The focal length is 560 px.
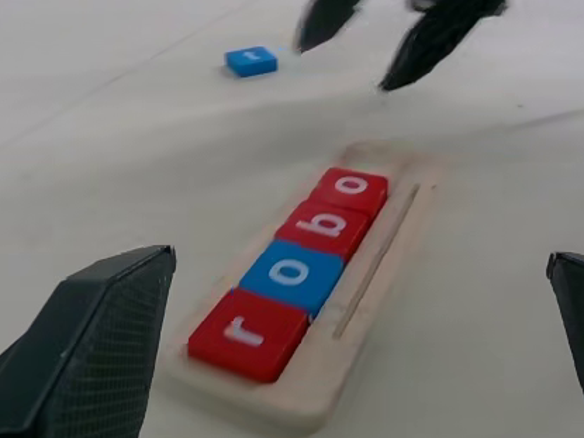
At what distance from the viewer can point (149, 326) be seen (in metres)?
0.088

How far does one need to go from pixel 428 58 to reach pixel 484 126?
0.061 metres

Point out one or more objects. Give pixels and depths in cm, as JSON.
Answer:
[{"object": "tray", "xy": [297, 392], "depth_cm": 17.5}, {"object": "blue block", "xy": [251, 61], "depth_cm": 41.9}]

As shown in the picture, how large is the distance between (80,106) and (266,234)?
0.201 meters

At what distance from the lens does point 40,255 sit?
0.250 metres

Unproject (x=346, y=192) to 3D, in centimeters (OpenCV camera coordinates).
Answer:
(2.6, -1.2, 25.7)

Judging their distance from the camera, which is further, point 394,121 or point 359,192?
point 394,121

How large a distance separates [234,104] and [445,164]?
151 millimetres

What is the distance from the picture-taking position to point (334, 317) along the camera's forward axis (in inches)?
7.83

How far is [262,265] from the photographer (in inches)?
8.47

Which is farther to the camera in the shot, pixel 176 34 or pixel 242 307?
pixel 176 34

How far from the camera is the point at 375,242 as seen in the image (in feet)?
0.779

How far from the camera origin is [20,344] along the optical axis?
0.067 m

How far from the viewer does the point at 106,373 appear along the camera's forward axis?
0.234 feet

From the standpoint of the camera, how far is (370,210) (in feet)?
0.801

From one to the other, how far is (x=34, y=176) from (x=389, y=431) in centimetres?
23.5

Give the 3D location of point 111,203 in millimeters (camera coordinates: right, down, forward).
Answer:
(-89, -8, 282)

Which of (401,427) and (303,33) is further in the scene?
(303,33)
